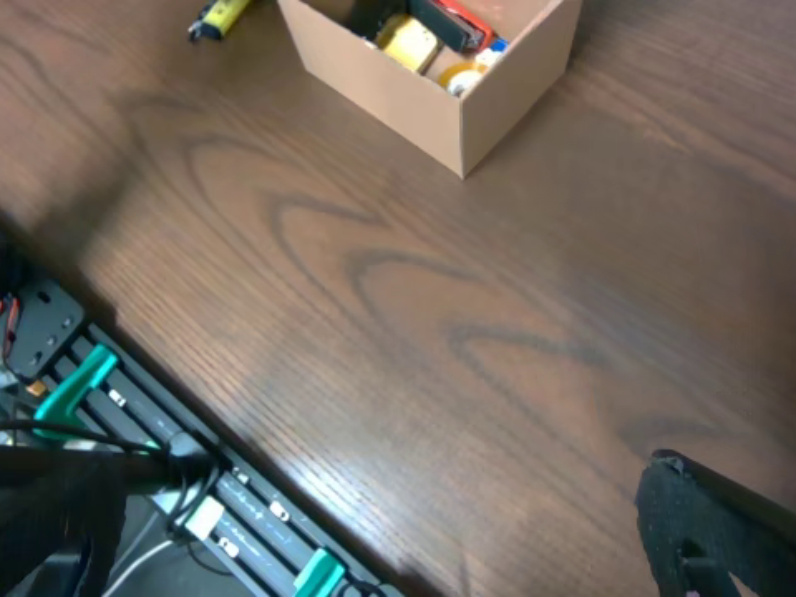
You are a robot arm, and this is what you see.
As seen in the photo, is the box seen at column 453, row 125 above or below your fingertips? The box seen at column 453, row 125 appears above the fingertips in the photo.
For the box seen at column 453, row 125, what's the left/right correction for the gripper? I'd say 2.2 inches right.
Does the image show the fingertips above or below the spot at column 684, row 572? In the image, the fingertips are above the spot at column 684, row 572.
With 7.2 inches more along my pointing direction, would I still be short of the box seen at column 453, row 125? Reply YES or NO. YES.
